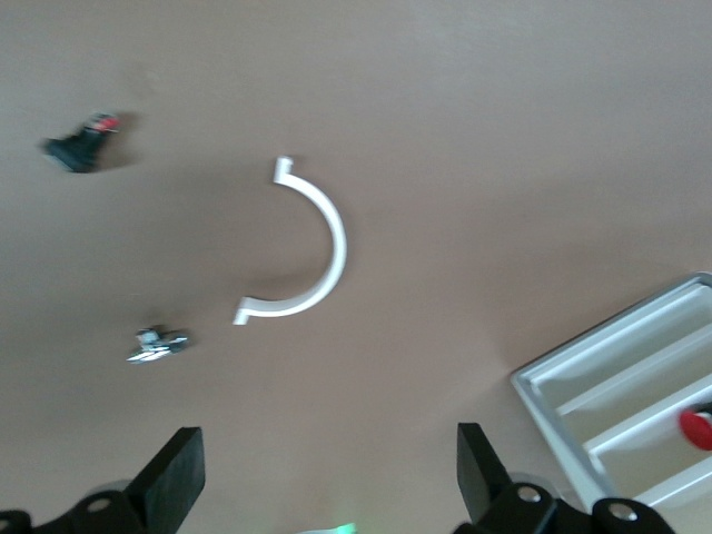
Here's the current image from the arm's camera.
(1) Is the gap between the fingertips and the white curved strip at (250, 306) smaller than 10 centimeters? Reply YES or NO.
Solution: NO
